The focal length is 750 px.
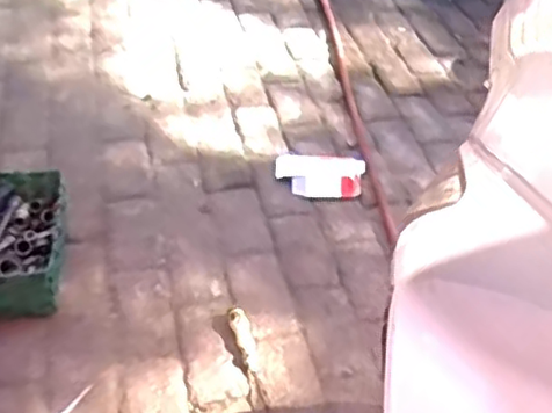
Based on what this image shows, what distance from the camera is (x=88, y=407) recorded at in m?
1.151

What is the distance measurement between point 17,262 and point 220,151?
0.560 m

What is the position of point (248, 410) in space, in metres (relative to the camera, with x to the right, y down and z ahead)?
(-0.041, 0.310, 1.165)

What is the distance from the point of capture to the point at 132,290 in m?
1.333

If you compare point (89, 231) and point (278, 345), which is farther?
point (89, 231)

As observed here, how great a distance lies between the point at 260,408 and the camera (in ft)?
3.825

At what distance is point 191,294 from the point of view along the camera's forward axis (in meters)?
1.332

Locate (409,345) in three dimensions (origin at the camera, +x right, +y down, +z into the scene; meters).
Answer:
(0.070, 0.072, 0.391)

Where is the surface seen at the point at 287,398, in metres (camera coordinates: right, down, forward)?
(0.018, 0.297, 1.180)

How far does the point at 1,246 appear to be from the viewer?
1.326 metres

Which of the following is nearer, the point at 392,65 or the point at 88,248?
the point at 88,248

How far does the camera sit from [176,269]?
138.9cm

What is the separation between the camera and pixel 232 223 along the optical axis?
151.1 cm

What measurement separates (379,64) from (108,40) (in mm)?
743

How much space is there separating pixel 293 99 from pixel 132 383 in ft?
3.019

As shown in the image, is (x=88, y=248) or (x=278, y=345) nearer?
(x=278, y=345)

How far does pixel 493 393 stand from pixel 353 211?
1.161 m

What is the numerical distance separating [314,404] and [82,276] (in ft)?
1.551

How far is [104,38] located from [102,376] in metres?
1.145

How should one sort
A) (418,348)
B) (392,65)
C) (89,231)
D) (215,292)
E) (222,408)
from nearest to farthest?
(418,348)
(222,408)
(215,292)
(89,231)
(392,65)

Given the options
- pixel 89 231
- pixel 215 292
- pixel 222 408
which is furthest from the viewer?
pixel 89 231

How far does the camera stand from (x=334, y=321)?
1.318 m

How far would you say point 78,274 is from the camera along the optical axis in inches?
53.39
